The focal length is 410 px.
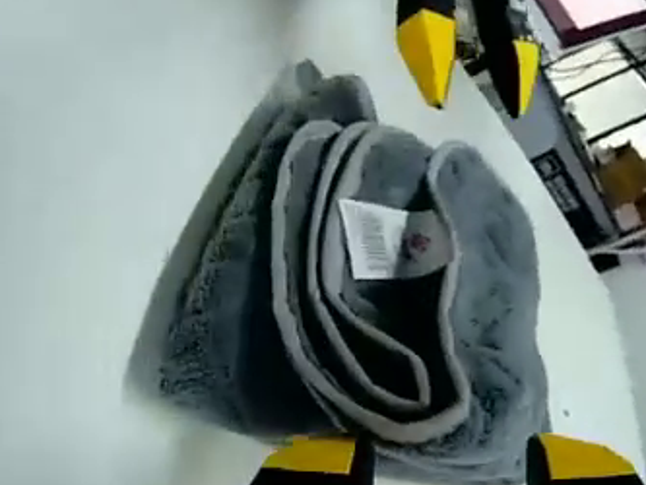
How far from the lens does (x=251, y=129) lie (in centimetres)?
19.9

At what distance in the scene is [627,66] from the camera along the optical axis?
3586 mm

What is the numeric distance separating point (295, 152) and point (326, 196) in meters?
0.022

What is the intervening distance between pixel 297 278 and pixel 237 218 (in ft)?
0.108

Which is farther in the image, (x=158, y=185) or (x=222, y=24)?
(x=222, y=24)

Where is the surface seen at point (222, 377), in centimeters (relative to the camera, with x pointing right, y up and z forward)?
(-3.5, -4.2, 12.6)

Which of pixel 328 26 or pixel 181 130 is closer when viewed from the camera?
pixel 181 130

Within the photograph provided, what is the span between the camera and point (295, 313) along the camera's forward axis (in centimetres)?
13.0

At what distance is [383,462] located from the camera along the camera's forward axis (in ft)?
0.560

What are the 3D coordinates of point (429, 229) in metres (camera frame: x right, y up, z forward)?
(0.045, 0.005, 0.169)

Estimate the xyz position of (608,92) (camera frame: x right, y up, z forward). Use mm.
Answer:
(3164, 1818, 3672)

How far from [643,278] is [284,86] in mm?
2672

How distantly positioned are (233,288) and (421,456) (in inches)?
3.24

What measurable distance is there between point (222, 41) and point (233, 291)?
0.477 feet

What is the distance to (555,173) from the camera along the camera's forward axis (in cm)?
195.3

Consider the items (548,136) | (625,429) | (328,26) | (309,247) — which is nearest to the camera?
(309,247)

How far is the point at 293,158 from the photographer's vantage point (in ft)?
0.504

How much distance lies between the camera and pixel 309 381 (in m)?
0.122

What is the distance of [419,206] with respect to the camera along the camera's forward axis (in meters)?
0.177

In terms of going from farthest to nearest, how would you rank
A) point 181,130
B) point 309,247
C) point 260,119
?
point 260,119 > point 181,130 > point 309,247

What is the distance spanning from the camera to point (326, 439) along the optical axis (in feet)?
0.333

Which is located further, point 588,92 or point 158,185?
point 588,92

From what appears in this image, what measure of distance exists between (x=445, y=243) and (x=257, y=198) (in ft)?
0.257
